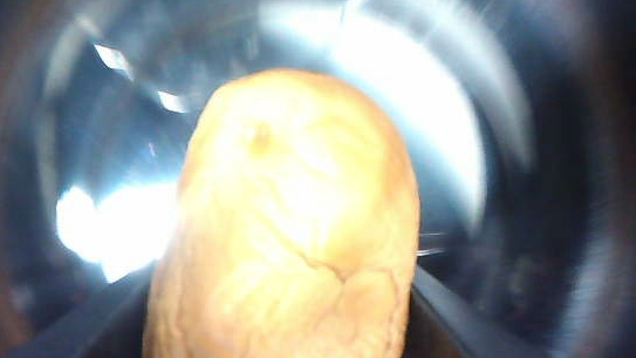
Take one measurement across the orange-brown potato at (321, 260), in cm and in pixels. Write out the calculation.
True span ≈ 4.8 cm
Edge pixels: (172, 241), (412, 272)
Span in the image = √((412 - 172)² + (272 - 241)²) = 242 px
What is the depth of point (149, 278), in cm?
10.9
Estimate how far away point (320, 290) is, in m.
0.096
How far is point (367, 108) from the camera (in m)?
0.111
